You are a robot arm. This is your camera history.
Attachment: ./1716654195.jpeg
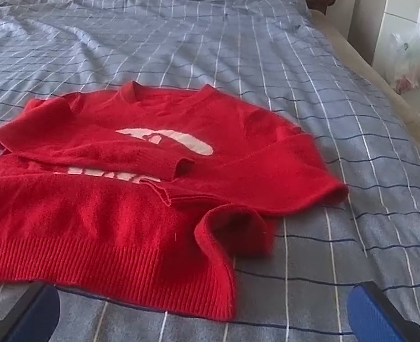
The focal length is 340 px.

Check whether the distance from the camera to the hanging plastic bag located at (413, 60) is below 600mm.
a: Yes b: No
b: No

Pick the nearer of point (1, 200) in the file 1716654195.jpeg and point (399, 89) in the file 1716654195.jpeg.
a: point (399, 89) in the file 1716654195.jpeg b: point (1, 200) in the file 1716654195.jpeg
b: point (1, 200) in the file 1716654195.jpeg

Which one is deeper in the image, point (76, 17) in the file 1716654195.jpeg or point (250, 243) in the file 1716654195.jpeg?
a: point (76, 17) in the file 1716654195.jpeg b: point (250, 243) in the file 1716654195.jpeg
a: point (76, 17) in the file 1716654195.jpeg

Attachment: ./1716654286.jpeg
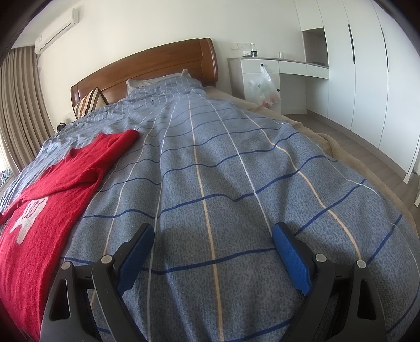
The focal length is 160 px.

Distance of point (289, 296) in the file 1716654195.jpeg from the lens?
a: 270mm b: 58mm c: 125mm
a: 270mm

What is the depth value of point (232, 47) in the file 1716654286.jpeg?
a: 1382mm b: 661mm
a: 1382mm

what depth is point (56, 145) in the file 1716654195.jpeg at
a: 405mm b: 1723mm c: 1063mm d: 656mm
a: 405mm

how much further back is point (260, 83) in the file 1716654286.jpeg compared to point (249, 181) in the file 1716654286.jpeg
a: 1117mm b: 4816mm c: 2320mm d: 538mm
a: 1117mm

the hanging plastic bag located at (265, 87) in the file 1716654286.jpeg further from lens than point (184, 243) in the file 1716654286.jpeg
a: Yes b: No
a: Yes

